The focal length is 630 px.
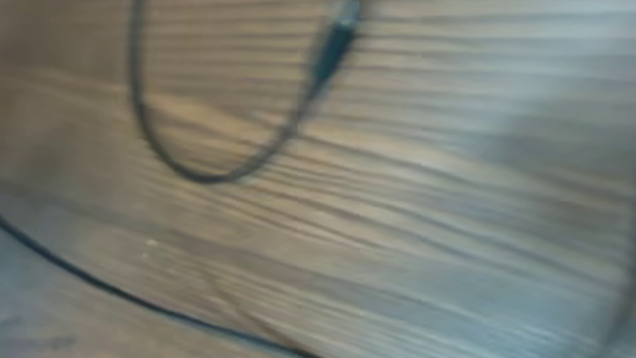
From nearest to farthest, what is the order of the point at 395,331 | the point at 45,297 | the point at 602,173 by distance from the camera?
the point at 602,173 → the point at 395,331 → the point at 45,297

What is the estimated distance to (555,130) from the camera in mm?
250

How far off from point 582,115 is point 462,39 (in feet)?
0.191

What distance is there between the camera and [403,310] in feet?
0.966

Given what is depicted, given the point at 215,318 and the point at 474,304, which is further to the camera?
the point at 215,318

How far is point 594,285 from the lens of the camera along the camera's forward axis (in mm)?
252

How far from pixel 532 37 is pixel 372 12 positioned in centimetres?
7.1

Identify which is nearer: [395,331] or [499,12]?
[499,12]

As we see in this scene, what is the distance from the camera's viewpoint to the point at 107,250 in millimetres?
378

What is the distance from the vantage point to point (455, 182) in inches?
10.73

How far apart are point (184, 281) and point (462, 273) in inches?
6.24

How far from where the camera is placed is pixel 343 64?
28.8 centimetres

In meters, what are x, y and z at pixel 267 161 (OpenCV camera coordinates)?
(-0.024, -0.009, 0.316)

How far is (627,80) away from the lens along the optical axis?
0.769 ft

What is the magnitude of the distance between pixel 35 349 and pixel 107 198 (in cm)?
13.0

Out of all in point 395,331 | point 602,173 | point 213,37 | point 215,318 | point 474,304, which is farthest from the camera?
point 215,318

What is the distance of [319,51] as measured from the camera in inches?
11.54

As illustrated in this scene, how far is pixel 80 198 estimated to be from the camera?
381 millimetres

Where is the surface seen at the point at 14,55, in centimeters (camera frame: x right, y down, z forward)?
(-18.3, -7.5, 38.8)

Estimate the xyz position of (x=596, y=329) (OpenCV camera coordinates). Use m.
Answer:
(0.116, 0.063, 0.254)

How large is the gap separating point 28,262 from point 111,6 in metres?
0.176

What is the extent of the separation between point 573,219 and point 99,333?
0.287 meters
